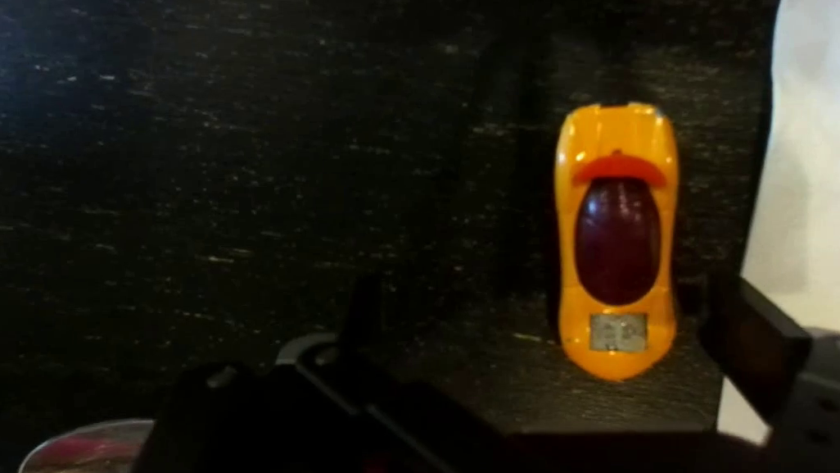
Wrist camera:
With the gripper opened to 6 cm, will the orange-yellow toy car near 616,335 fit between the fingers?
Yep.
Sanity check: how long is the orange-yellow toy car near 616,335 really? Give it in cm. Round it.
Approximately 7 cm.
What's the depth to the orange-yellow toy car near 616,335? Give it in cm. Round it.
Approximately 15 cm.
